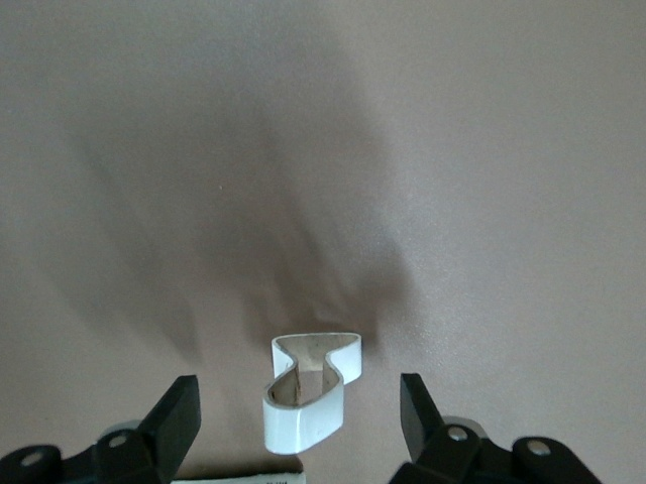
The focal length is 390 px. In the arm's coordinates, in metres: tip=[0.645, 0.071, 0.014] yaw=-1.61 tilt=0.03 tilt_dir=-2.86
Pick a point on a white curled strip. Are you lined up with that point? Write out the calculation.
White curled strip: at (297, 426)
Going straight down, the gripper lands at: (299, 385)
Error right in the image ≈ 0.001 m
Error up in the image ≈ 0.007 m (measured in the arm's xy plane; from this camera angle, the point appears below the landing spot)
Image right, in the arm's axes = (cos(yaw), sin(yaw)) = (cos(-1.61), sin(-1.61)) = (-0.039, -0.999)
Image up, in the arm's axes = (-sin(yaw), cos(yaw)) = (0.999, -0.039)
Move = error right × image right + error up × image up = 0.001 × (-0.039, -0.999) + 0.007 × (0.999, -0.039) = (0.007, -0.001) m
Goal = tip + move = (0.645, 0.071) + (0.007, -0.001) = (0.652, 0.070) m
Distance to move = √(0.007² + (-0.001)²) = 0.007 m
Lined up (within 0.02 m)? 0.007 < 0.02, so yes
